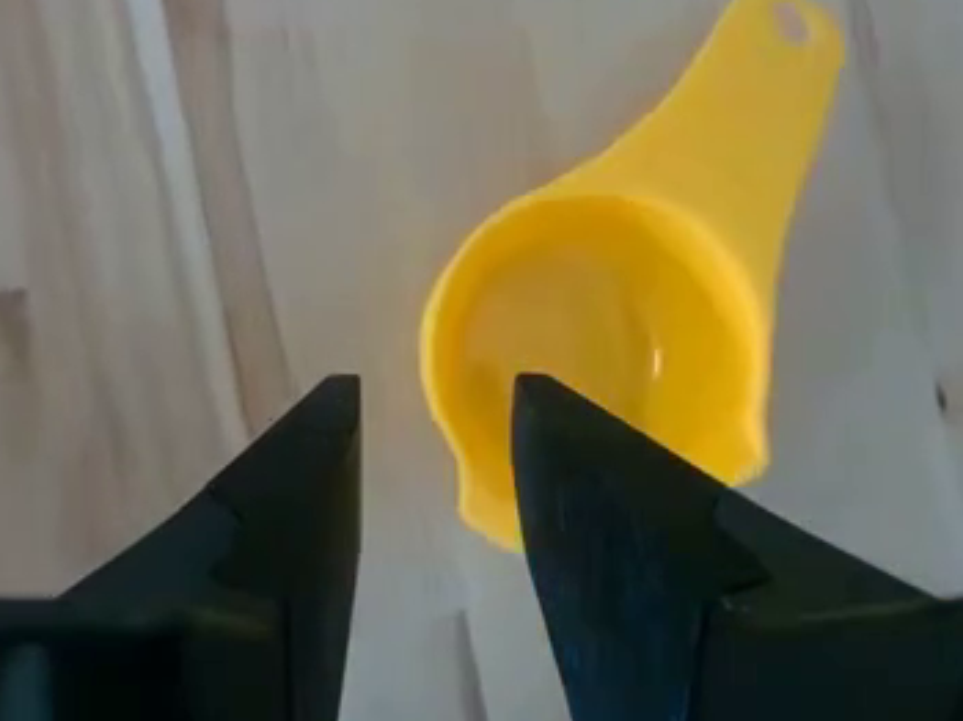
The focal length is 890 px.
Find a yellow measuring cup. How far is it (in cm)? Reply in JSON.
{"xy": [609, 284], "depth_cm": 21.5}
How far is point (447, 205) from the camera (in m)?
0.223
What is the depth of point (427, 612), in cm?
21.5
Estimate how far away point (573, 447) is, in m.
0.085
